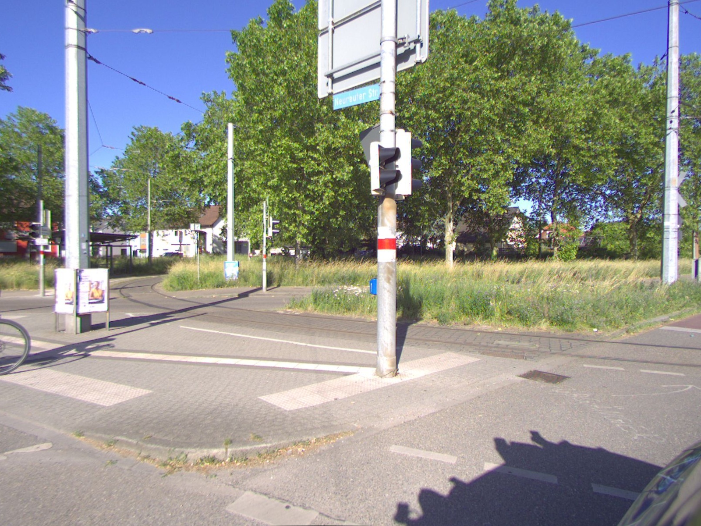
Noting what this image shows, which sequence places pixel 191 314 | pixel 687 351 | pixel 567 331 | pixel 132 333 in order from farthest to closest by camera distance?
pixel 191 314, pixel 567 331, pixel 132 333, pixel 687 351

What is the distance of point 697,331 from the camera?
917 centimetres

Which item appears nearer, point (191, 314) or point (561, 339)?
point (561, 339)

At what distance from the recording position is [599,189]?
4370 cm

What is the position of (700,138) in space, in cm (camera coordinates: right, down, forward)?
(2595, -894, 3409)

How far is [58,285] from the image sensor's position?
336 inches

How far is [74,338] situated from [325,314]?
18.7 feet

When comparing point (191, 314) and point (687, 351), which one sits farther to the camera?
point (191, 314)

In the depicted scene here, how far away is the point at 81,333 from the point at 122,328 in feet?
2.75

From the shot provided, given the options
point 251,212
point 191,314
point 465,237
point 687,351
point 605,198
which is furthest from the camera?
point 465,237

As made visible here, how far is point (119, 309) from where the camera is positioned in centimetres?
1192

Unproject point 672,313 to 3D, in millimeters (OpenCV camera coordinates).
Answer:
(7981, 1207, 11396)

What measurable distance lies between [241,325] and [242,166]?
20.7 meters

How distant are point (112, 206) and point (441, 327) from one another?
49438 mm

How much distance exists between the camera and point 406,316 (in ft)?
35.2

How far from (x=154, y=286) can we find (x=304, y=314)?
12828 millimetres

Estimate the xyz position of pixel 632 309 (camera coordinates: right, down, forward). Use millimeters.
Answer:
(6251, 985, 10124)

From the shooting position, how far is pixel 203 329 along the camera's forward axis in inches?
345

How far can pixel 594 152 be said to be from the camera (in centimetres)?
3052

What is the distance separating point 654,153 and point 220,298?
3248 cm

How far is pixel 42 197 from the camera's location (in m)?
44.1

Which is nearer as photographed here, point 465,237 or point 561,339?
point 561,339

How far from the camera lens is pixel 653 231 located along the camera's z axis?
35623mm
